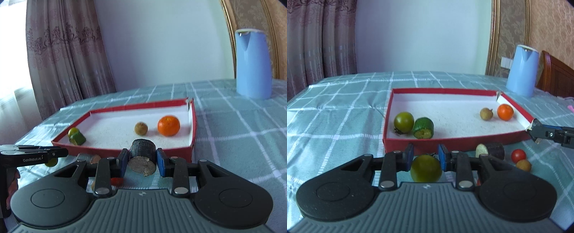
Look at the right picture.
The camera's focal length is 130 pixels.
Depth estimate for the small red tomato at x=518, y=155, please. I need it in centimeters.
16.7 centimeters from the camera.

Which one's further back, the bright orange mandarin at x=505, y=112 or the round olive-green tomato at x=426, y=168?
Probably the bright orange mandarin.

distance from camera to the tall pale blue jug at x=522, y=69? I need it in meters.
The depth is 0.461 meters.

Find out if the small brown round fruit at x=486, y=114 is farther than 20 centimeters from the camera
yes

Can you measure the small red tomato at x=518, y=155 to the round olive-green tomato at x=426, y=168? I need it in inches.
They're about 6.0 inches apart.

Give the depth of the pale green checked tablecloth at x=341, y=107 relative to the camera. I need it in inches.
Around 11.2 inches.

